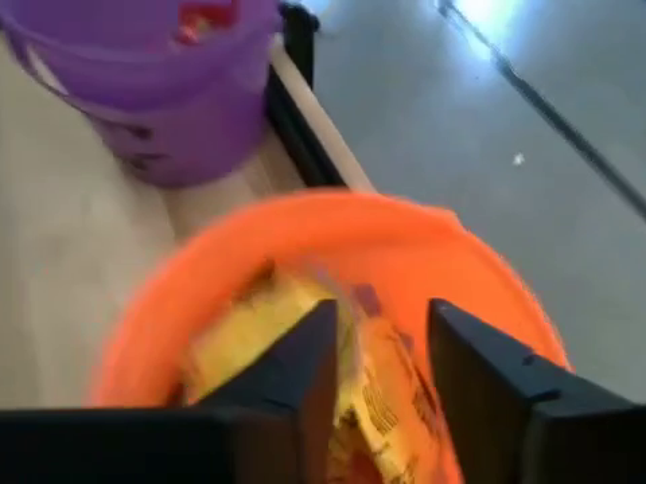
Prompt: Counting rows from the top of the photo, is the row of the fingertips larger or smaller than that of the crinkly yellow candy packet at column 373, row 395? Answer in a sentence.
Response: The row number is smaller for the fingertips.

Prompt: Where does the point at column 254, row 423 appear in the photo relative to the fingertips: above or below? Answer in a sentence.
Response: The point at column 254, row 423 appears below the fingertips in the photo.

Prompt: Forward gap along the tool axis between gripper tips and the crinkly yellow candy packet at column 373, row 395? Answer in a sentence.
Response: In the gripper's forward direction, the gap from the tips to the crinkly yellow candy packet at column 373, row 395 measures 2.9 centimetres.

